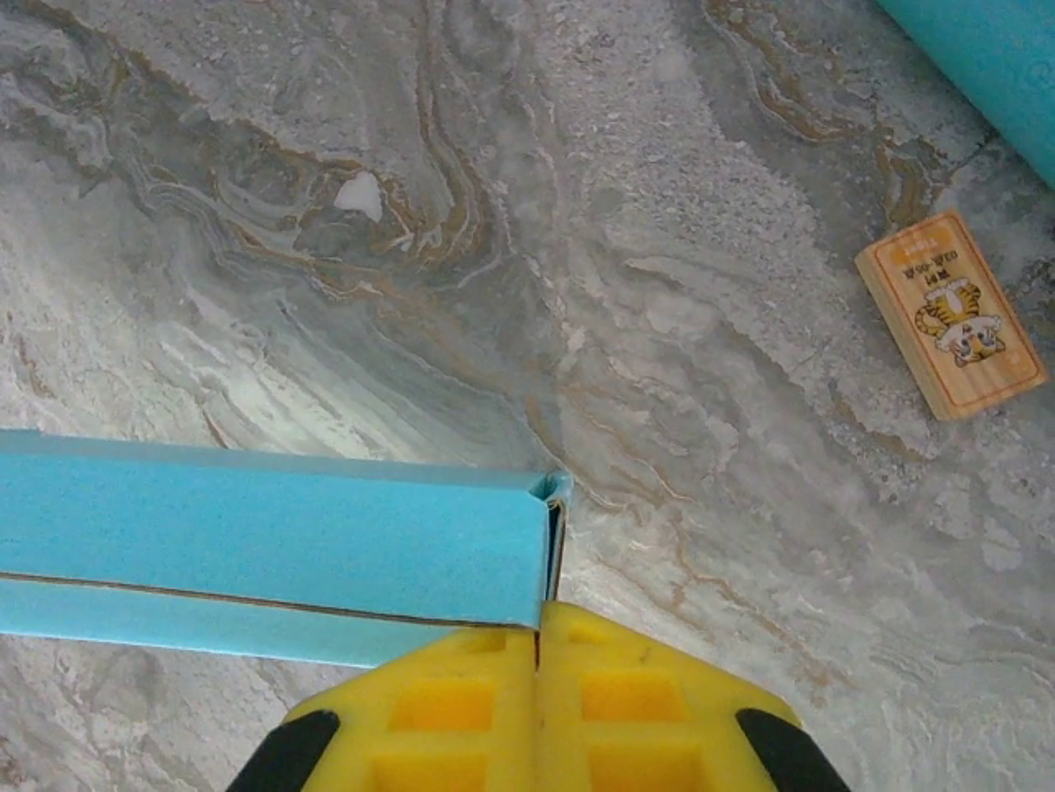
Operator: If you use the tiger-printed card as a reference, is the box seen at <281, 545> on the left or the right in the photo?
Robot: left
Operator: Vertical direction only, in the image: which way is the box seen at <281, 545> from the tiger-printed card, up or down?
Robot: down
Operator: Taking the box seen at <281, 545> as the reference, is the tiger-printed card closer or farther from the camera's point of view?
Robot: farther
